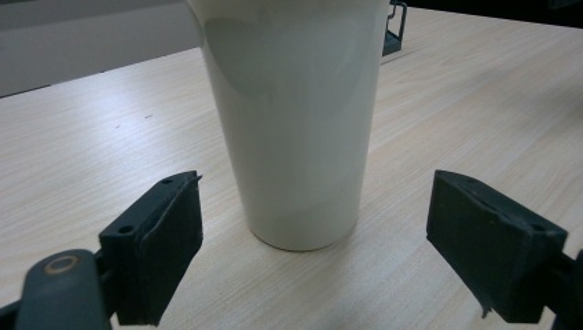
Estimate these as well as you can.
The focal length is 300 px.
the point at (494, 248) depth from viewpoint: 2.9 inches.
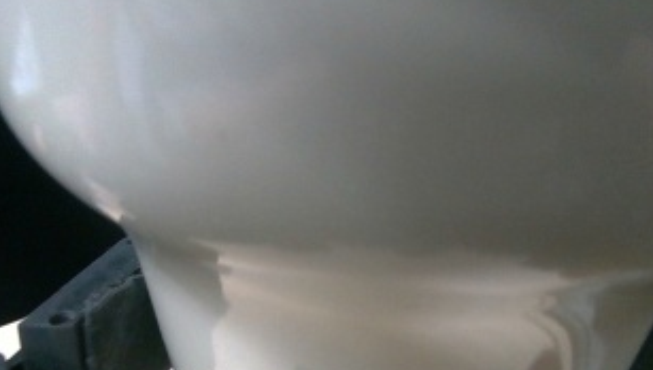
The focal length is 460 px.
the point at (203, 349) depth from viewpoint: 2.6 inches.
